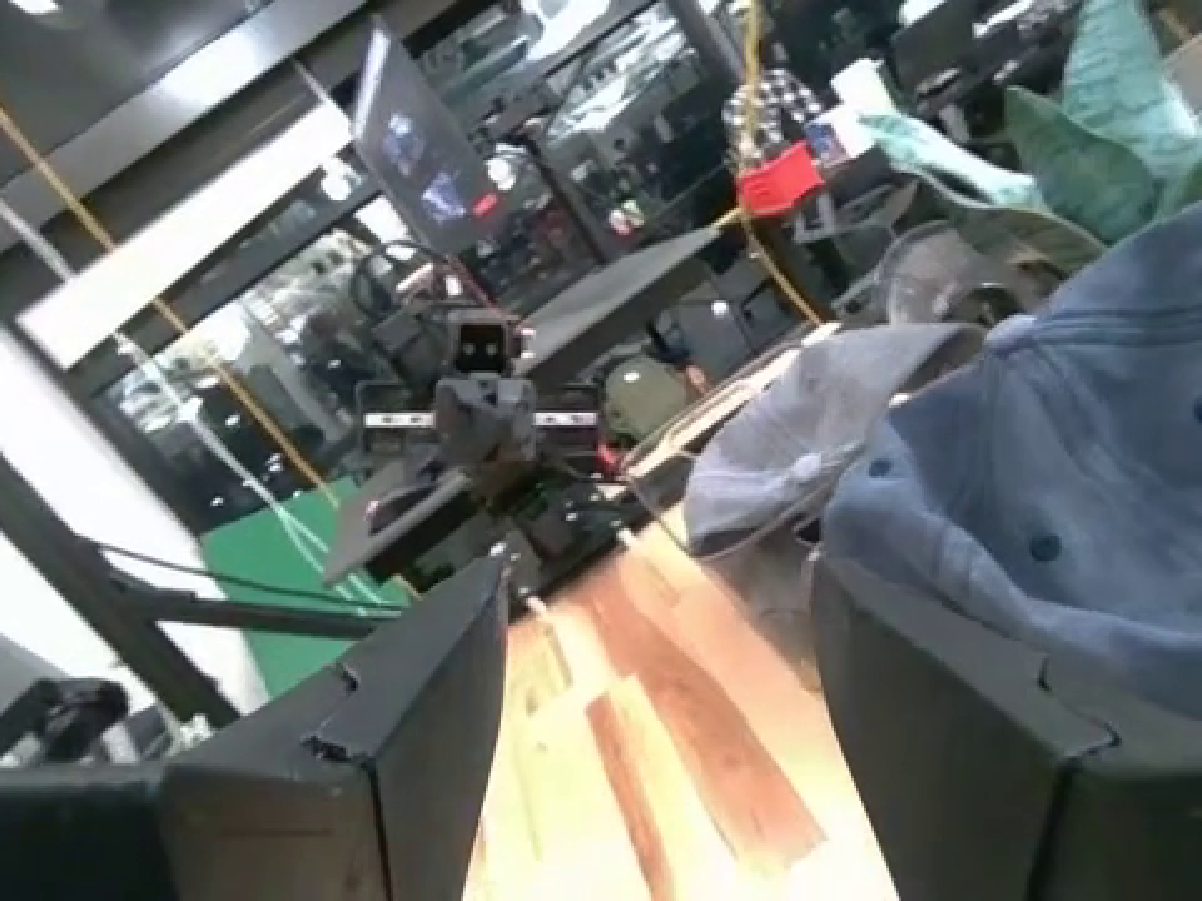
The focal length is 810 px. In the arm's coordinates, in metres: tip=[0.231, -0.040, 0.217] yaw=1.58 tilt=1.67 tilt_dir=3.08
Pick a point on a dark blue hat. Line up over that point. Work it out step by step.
Dark blue hat: pixel (1183, 476)
Spot straight below the gripper: below the picture
Offset right in the picture ≈ 0.122 m
Offset up in the picture ≈ 0.131 m
Picture right, in the arm's axes = (cos(yaw), sin(yaw)) = (cos(1.58), sin(1.58)) = (-0.009, 1.000)
Picture up, in the arm's axes = (-sin(yaw), cos(yaw)) = (-1.000, -0.009)
Move = offset right × picture right + offset up × picture up = 0.122 × (-0.009, 1.000) + 0.131 × (-1.000, -0.009) = (-0.132, 0.121) m
Goal = tip + move = (0.231, -0.040) + (-0.132, 0.121) = (0.099, 0.081) m
Length of the move = √((-0.132)² + 0.121²) = 0.179 m
Lined up already (within 0.02 m)? 0.179 ≥ 0.02, so no
